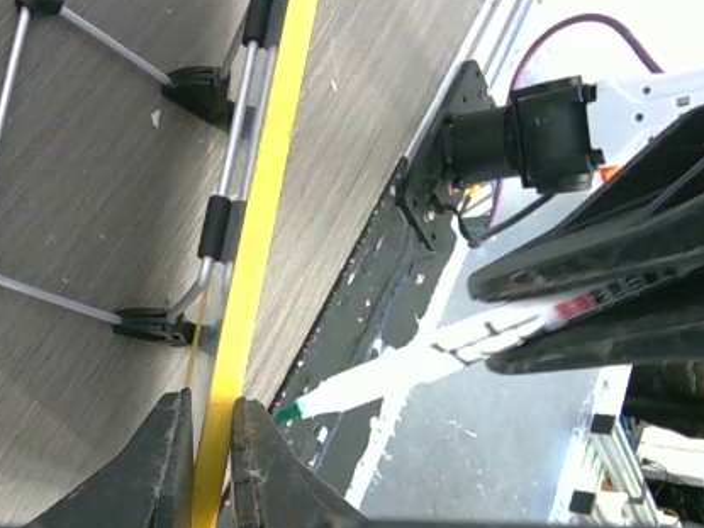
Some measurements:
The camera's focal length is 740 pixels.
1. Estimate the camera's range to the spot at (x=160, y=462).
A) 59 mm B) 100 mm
B)
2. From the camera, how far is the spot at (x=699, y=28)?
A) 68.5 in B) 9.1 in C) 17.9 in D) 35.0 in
D)
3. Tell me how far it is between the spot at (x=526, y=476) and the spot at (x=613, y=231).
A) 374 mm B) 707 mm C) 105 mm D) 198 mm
B)
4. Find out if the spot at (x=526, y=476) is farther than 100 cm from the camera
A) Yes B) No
B)
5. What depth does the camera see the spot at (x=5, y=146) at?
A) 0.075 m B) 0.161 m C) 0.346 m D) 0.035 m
C)
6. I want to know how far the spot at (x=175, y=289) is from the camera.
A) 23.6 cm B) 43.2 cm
B)
